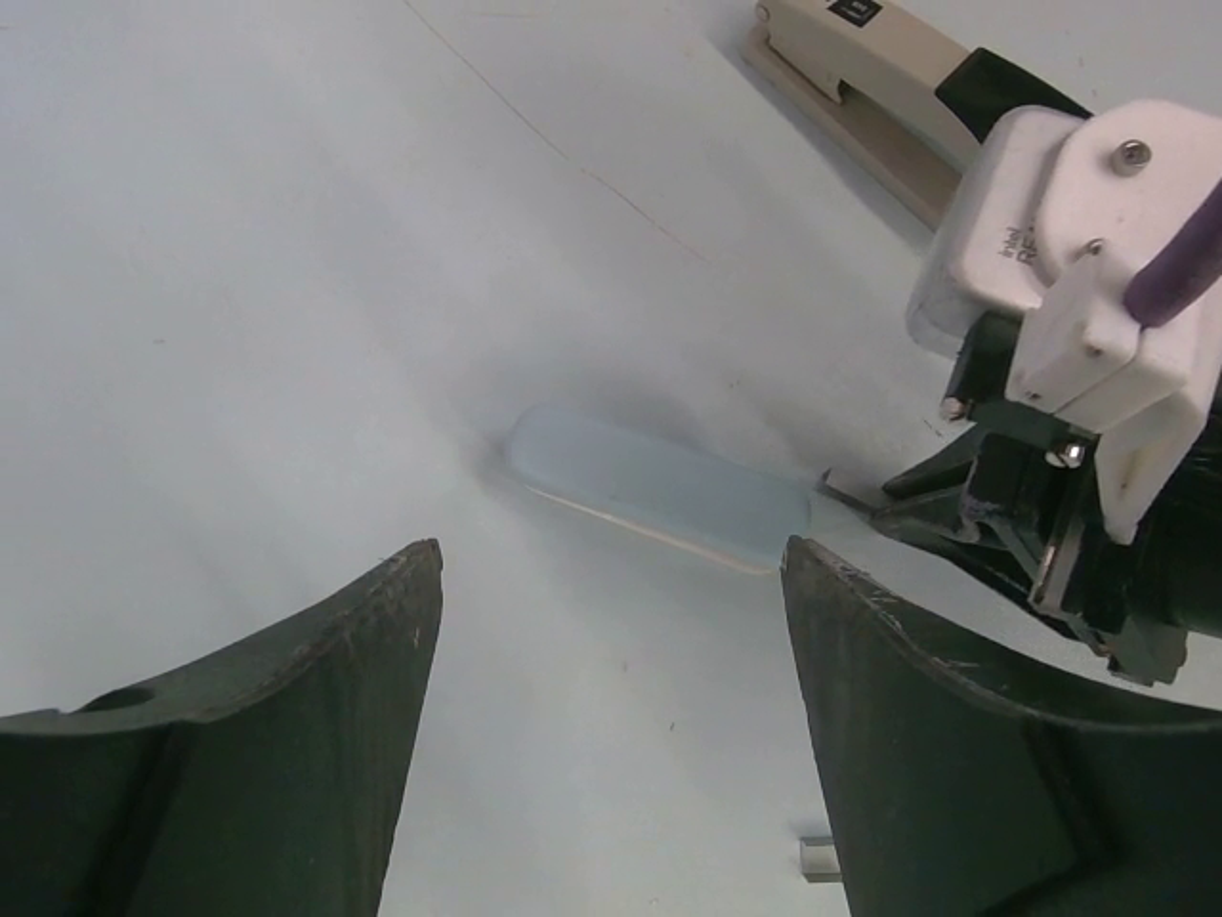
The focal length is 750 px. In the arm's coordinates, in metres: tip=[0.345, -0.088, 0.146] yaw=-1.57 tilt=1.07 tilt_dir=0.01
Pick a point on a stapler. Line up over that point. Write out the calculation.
Stapler: at (860, 65)
Going straight down, the gripper lands at: (618, 578)
Error right in the image ≈ 0.093 m
Error up in the image ≈ 0.188 m
Image right, in the arm's axes = (cos(yaw), sin(yaw)) = (cos(-1.57), sin(-1.57)) = (0.001, -1.000)
Image up, in the arm's axes = (-sin(yaw), cos(yaw)) = (1.000, 0.001)
Move = error right × image right + error up × image up = 0.093 × (0.001, -1.000) + 0.188 × (1.000, 0.001) = (0.188, -0.093) m
New position = tip + move = (0.345, -0.088) + (0.188, -0.093) = (0.533, -0.181) m
Length of the move = √(0.188² + (-0.093)²) = 0.210 m
Lined up already (within 0.02 m)? 0.210 ≥ 0.02, so no
